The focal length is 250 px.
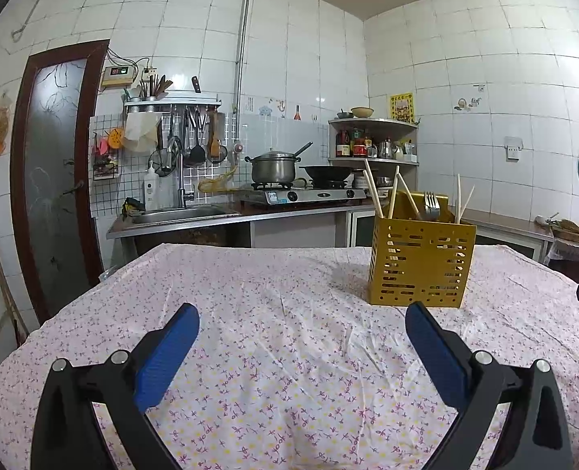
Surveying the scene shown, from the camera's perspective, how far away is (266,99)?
1.61 metres

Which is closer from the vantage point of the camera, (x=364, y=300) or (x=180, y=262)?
(x=364, y=300)

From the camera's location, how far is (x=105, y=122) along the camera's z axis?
106.6 cm

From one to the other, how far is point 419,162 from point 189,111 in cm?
177.9

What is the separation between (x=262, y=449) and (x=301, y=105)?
2.02 meters

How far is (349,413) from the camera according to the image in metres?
0.17

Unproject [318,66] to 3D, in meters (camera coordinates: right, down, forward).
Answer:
(0.234, -1.441, 1.777)

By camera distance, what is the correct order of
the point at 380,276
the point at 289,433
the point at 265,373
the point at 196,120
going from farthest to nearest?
the point at 196,120 → the point at 380,276 → the point at 265,373 → the point at 289,433

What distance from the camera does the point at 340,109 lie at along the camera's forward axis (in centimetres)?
199.1

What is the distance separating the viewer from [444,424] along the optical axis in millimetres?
133

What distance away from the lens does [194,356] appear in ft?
0.76

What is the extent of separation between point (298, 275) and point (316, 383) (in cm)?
25.5

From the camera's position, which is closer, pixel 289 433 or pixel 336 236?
pixel 289 433

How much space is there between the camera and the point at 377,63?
1.95 m

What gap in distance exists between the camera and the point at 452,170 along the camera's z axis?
5.269 feet

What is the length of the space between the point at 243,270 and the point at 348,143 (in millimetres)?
1787

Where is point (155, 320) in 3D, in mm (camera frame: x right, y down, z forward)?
(-183, 114, 290)
